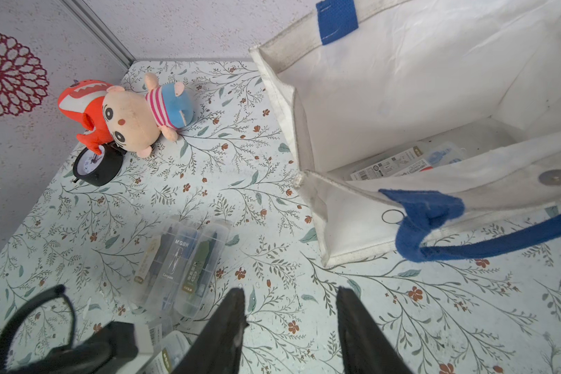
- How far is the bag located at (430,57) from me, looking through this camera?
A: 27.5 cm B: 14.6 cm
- A
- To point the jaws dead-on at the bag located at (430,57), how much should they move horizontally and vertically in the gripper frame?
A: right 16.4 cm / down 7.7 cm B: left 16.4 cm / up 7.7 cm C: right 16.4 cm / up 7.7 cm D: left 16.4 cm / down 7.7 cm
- C
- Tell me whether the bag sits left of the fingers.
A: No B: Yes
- A
